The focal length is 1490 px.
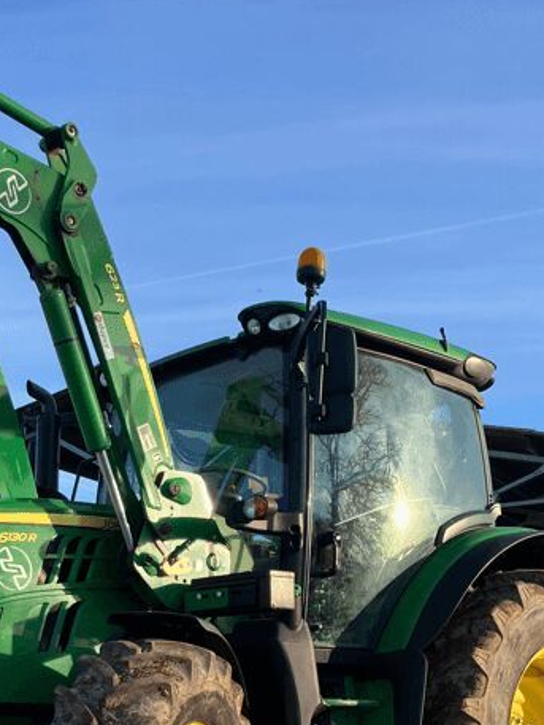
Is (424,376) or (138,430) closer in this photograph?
(138,430)

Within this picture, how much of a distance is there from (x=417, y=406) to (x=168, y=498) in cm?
164

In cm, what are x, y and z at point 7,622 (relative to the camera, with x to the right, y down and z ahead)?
(-108, 105, 593)

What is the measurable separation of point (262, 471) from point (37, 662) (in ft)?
4.54

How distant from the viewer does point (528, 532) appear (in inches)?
287

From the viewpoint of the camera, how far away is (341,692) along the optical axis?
6.60 m

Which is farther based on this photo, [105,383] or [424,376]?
[424,376]

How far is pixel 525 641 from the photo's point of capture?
6731mm

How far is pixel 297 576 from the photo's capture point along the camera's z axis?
628 cm

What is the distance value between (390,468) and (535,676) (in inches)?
51.4

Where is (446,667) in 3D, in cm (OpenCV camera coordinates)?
(77, 134, 648)

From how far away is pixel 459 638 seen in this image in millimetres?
6588

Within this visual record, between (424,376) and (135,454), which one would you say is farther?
(424,376)

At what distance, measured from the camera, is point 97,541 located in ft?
21.0

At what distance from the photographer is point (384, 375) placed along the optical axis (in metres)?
7.28

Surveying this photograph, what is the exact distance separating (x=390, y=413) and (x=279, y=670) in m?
1.72

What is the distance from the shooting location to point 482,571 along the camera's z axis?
22.6 feet

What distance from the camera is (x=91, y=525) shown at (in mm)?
6374

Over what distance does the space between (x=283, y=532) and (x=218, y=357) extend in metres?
1.18

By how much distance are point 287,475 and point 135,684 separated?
1.62 meters

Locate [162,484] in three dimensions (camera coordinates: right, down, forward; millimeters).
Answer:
(-464, 517, 6295)
